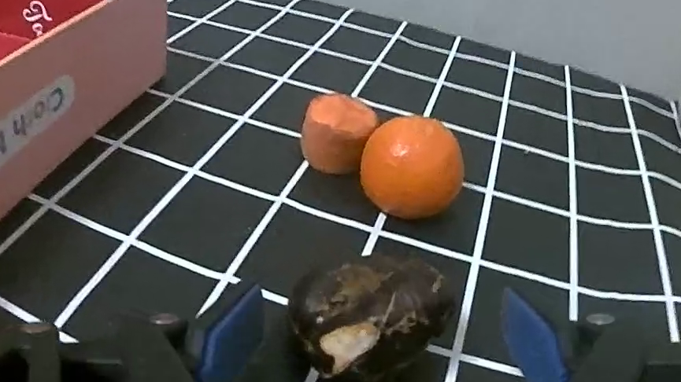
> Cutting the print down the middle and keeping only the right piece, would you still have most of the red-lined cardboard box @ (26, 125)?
no
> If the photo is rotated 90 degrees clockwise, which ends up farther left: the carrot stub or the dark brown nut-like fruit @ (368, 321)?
the dark brown nut-like fruit
